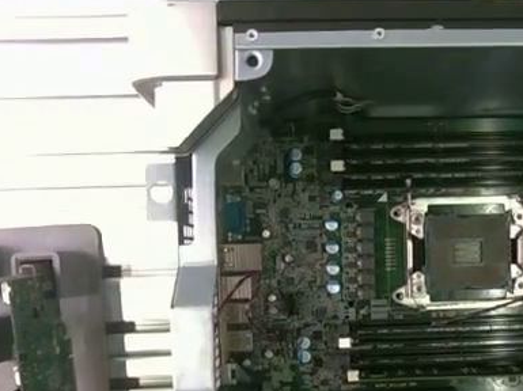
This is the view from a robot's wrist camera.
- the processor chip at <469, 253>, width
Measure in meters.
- Around 0.057 meters
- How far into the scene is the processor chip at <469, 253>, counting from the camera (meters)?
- Around 0.361 meters
